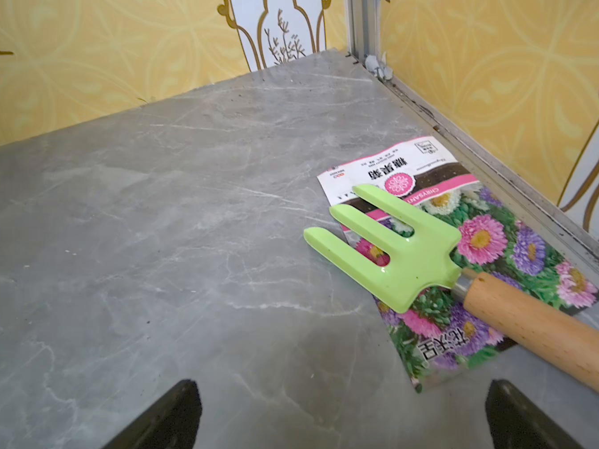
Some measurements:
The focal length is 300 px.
From the viewpoint of this photo, the seed packet at (514, 243) is 7.2 inches away.
The distance from the camera to the green garden fork at (404, 247) comes out to 7.7 inches.
When the point at (426, 246) and the point at (420, 320) are compared by camera distance, the farther is the point at (426, 246).
In the comparison between the point at (340, 103) and the point at (269, 397), the closer to the camera is the point at (269, 397).
